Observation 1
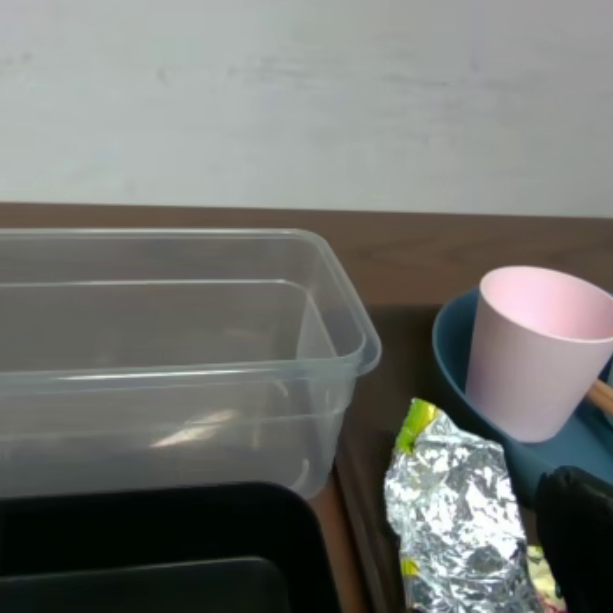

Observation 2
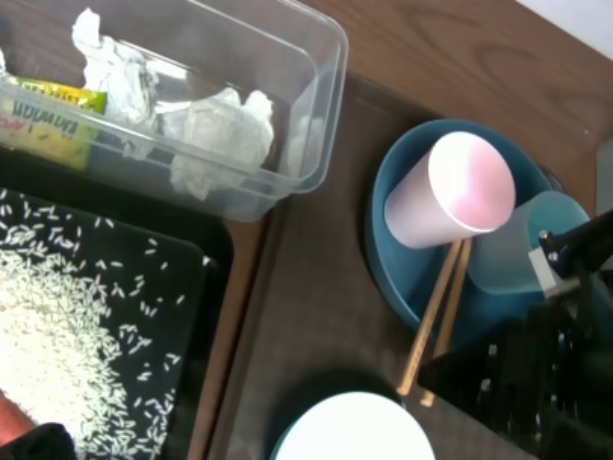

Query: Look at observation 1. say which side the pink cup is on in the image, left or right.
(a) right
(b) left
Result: (a) right
